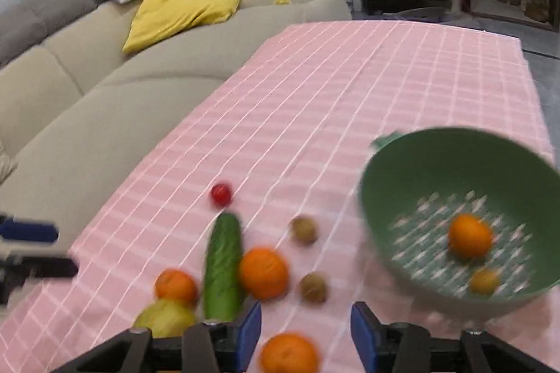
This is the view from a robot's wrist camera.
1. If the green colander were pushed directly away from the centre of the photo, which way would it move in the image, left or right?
right
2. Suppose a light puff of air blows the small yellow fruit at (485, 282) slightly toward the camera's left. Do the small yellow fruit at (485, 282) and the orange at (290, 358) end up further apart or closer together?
closer together
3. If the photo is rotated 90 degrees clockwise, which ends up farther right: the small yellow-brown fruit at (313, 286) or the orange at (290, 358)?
the small yellow-brown fruit
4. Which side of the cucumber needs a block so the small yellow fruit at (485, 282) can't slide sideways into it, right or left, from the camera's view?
right
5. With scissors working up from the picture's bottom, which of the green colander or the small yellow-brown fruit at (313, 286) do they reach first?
the small yellow-brown fruit
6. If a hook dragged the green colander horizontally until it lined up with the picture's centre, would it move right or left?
left
